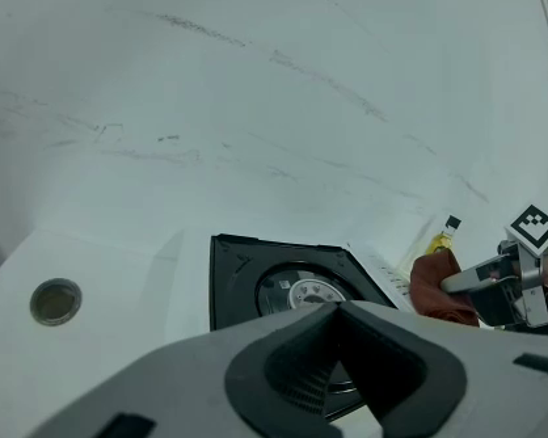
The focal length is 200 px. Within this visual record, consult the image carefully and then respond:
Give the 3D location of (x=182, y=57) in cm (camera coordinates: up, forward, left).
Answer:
(18.0, 19.1, 11.7)

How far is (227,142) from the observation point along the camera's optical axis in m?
0.250

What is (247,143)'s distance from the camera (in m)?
0.255

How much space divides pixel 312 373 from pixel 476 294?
28.2 cm

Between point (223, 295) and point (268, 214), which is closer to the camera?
point (223, 295)

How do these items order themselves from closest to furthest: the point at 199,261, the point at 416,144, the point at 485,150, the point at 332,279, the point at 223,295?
the point at 223,295 → the point at 199,261 → the point at 332,279 → the point at 416,144 → the point at 485,150

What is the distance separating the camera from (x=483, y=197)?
1.475ft

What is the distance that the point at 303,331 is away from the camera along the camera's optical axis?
7.7 centimetres

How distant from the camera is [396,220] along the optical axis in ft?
1.266

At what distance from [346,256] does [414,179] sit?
233 mm

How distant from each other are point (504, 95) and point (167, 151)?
0.842 meters

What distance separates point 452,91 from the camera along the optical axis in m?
0.249

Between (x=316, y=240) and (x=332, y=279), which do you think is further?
(x=316, y=240)

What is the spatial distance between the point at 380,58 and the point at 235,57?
0.695 ft

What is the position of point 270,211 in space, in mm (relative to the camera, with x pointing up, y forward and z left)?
(11, 309, 5)

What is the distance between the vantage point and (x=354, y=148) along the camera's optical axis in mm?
284

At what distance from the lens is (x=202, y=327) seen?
0.148 metres

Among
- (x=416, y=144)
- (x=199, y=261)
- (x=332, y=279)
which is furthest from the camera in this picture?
(x=416, y=144)

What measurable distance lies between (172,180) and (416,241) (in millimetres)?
560

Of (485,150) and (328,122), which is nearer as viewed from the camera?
(328,122)

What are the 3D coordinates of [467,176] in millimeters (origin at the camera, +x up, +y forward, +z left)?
(119, 378, -536)

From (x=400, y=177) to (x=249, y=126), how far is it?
296mm

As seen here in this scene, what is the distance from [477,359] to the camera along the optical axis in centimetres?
3.3
